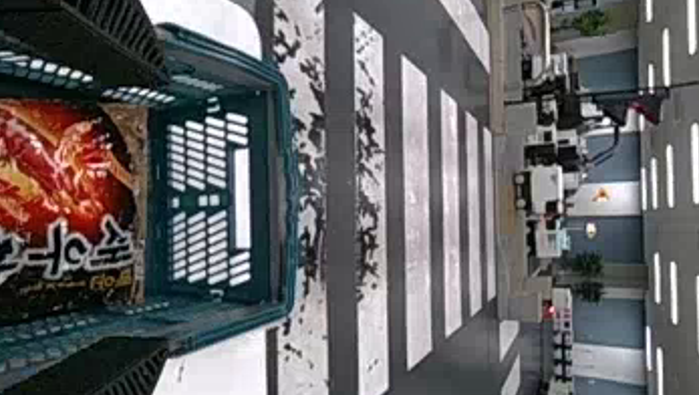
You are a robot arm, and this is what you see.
In camera coordinates, the basket @ (281, 194) has a depth of 0.4 m.
From where the picture was taken, the spot at pixel (440, 35) is about 4.1 m away.
When the spot at pixel (609, 347) and the spot at pixel (673, 172) are compared by distance to the camera, the closer is the spot at pixel (673, 172).
Between the spot at pixel (524, 73) and the spot at pixel (373, 337), the more distant from the lens is the spot at pixel (524, 73).
